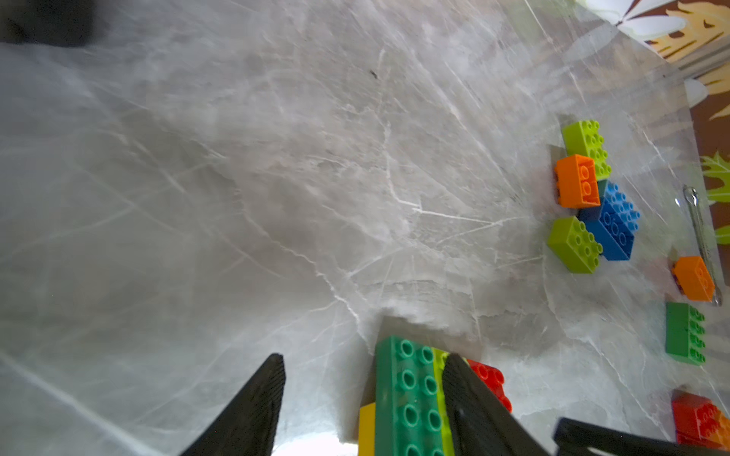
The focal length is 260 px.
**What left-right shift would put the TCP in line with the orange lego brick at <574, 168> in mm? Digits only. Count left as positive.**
-217

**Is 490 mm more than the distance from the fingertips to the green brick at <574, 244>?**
Yes

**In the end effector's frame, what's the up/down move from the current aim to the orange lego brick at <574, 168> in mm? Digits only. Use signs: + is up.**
18

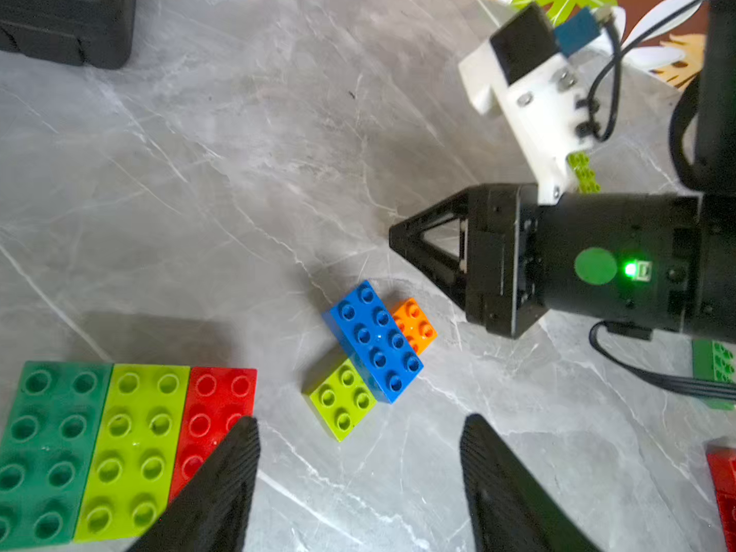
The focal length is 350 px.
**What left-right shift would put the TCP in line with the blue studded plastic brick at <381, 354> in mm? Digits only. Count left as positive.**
-13

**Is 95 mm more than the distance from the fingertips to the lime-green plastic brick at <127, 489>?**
No

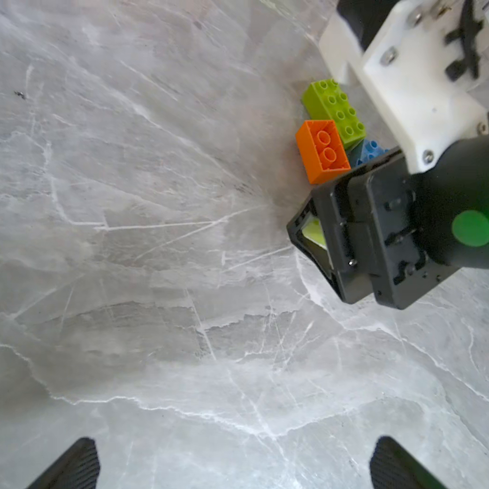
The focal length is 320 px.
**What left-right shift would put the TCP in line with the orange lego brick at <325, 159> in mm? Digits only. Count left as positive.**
-80

